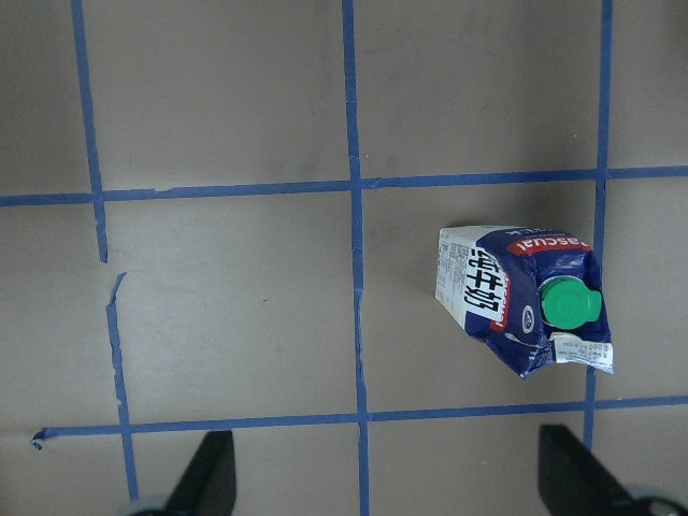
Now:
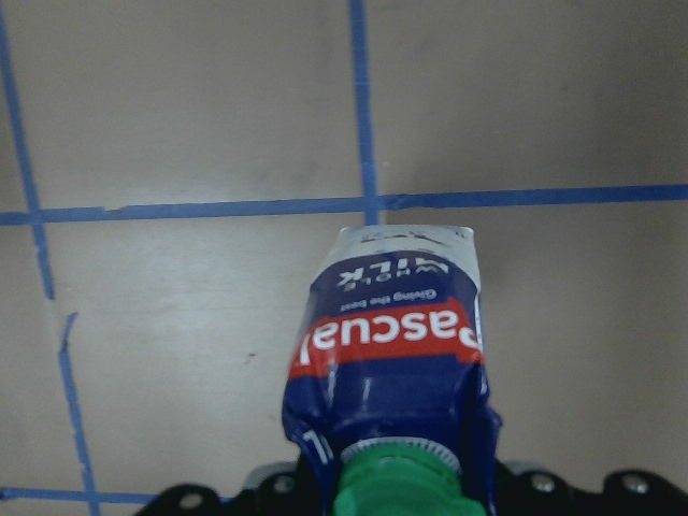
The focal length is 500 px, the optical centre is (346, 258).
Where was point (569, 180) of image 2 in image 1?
[489, 168]
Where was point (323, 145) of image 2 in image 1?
[322, 143]
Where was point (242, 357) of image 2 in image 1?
[257, 303]
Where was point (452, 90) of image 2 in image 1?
[410, 107]
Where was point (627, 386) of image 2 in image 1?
hidden
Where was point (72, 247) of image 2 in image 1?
[126, 220]
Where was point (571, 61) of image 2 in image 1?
[487, 90]
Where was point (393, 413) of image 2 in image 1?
moved
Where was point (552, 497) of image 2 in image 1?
on the gripper
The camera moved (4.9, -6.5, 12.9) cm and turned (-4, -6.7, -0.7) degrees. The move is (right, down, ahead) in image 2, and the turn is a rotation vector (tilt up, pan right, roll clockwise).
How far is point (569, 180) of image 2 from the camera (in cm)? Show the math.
Match in image 1: (489, 168)
Lens distortion: small
Without the rotation = (489, 168) rotated by (4, 6.7, 0.7) degrees = (559, 129)
Parallax in y = 129 - 180 = -51 px
Pixels from centre = 129 - 258 = -129 px
Depth = (focal length × move down - pixels from centre × move ahead) / parallax = (500 × (-6.5) - (-129) × 12.9) / (-51) = (-3250 - (-1664.1)) / (-51) = -1585.9 / (-51) = 31.1 cm
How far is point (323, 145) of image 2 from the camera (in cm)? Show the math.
Match in image 1: (322, 143)
Lens distortion: small
Without the rotation = (322, 143) rotated by (4, 6.7, 0.7) degrees = (382, 105)
Parallax in x = 382 - 323 = 59 px
Pixels from centre = 382 - 346 = 36 px
Depth = (focal length × move right - pixels from centre × move ahead) / parallax = (500 × 4.9 - 36 × 12.9) / 59 = (2450 - 464.4) / 59 = 1985.6 / 59 = 33.7 cm
